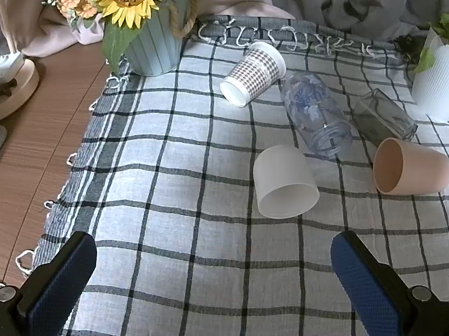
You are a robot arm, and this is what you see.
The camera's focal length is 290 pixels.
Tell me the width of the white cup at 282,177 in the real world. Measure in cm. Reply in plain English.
It measures about 6.3 centimeters.
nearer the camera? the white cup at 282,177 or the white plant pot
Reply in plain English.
Going with the white cup.
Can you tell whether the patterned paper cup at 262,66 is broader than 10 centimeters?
no
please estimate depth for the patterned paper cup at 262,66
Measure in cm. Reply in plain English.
It's roughly 41.7 centimeters from the lens.
